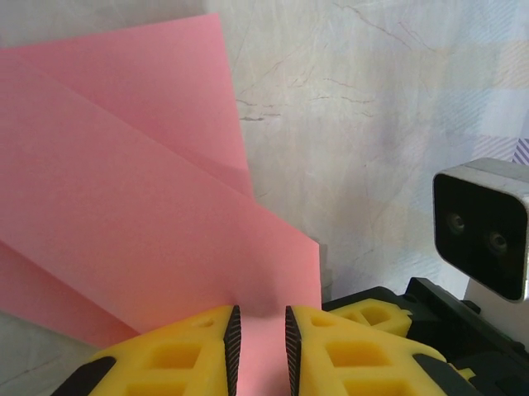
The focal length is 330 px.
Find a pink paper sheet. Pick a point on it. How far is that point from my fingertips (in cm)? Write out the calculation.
Where the fingertips would meet: pixel (262, 321), depth ≈ 9.3 cm
Pink paper sheet: pixel (135, 227), depth ≈ 7.4 cm
Forward = object depth - fingertip depth = 7.4 - 9.3 = -1.9 cm
Right of the fingertips ≈ -2.9 cm
Down from the fingertips ≈ -2.9 cm
Distance = sqrt(forward^2 + right^2 + down^2) = sqrt((-1.9)^2 + (-2.9)^2 + (-2.9)^2) = 4.5 cm
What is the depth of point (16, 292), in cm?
6.4
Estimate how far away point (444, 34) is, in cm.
19.2
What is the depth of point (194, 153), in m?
0.085
